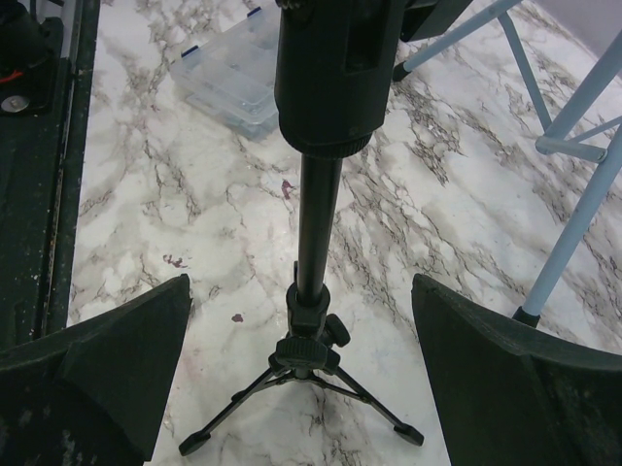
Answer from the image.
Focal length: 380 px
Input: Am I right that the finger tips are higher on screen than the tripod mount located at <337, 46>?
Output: no
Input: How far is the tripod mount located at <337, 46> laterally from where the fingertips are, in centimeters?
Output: right by 0.9
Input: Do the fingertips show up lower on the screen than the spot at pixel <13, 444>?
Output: no
